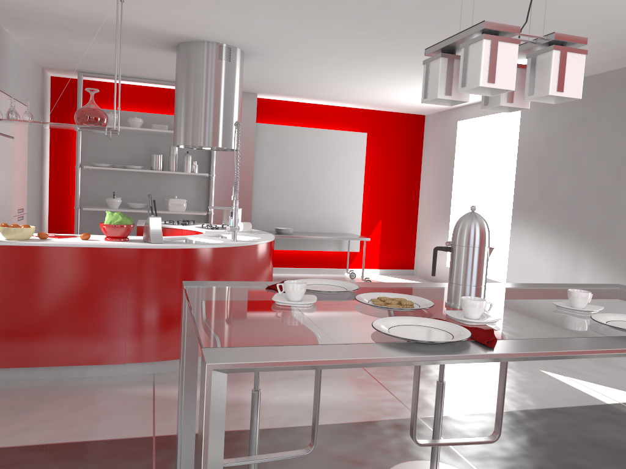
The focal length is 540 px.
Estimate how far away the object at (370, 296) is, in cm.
149.5
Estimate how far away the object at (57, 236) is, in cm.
374.3
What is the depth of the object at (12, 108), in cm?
339.2
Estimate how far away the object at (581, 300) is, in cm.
158.3
